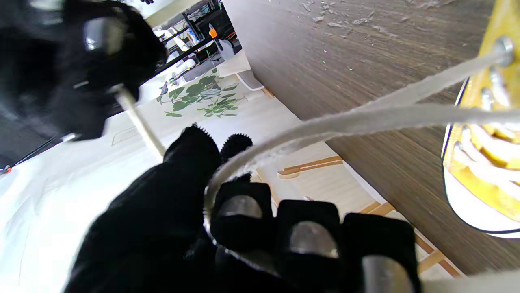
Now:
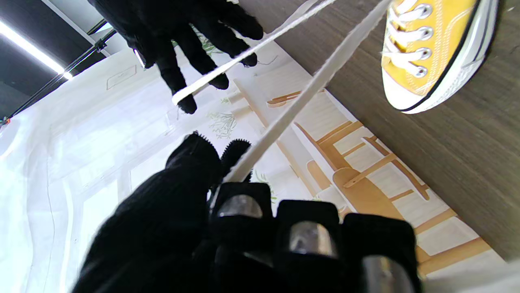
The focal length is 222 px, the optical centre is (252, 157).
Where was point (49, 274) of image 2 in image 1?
out of view
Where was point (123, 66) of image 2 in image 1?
[132, 122]
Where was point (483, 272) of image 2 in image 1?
out of view
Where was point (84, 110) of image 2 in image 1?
[84, 166]
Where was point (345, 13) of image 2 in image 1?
[373, 90]
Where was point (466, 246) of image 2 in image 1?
out of view
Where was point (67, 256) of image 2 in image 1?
out of view
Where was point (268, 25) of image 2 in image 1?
[280, 90]
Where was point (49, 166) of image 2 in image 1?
[33, 226]
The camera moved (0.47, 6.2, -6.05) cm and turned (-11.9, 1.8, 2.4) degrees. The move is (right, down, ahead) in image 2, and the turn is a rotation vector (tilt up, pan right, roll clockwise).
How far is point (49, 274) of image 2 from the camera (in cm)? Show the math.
Same point in image 1: out of view, so can't triangulate
Depth by eye ≈ 50.6 cm
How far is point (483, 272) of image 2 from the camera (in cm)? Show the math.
Same point in image 1: out of view, so can't triangulate
Depth by eye ≈ 26.7 cm
